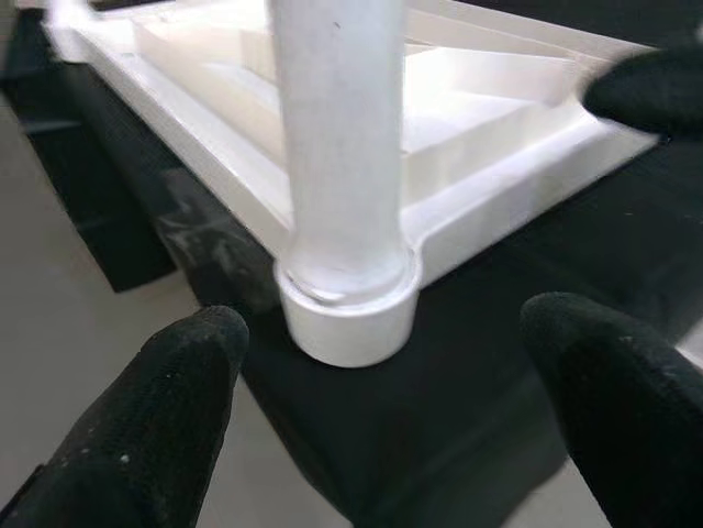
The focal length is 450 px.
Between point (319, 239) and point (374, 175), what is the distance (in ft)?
0.102

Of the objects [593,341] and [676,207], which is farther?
[676,207]

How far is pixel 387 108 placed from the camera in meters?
0.127

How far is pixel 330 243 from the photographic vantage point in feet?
0.509

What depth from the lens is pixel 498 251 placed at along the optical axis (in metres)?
0.246

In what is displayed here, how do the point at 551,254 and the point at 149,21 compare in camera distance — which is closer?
the point at 551,254

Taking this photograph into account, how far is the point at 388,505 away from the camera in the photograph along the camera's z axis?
15.7 centimetres

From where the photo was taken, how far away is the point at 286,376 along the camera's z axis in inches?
7.39

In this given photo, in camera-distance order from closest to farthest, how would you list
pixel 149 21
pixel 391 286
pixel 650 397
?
pixel 650 397 < pixel 391 286 < pixel 149 21

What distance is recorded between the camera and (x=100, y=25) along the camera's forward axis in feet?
1.526

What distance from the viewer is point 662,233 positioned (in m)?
0.262

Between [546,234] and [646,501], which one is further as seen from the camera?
[546,234]

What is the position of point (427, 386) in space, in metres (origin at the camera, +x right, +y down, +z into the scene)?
(0.027, 0.050, 0.186)

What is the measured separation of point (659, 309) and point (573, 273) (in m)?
0.044

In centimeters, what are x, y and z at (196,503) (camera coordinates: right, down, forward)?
(-2.6, 3.8, 7.1)

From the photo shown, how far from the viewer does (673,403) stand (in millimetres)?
61

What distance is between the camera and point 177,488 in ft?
0.214

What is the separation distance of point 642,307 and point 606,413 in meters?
0.183

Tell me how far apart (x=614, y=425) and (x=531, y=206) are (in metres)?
0.205

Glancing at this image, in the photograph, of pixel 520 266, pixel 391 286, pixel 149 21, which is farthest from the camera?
pixel 149 21

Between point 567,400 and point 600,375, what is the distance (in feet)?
0.043

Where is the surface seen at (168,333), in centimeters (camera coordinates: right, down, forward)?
(-3.5, 1.3, 8.1)

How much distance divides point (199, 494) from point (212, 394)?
16mm
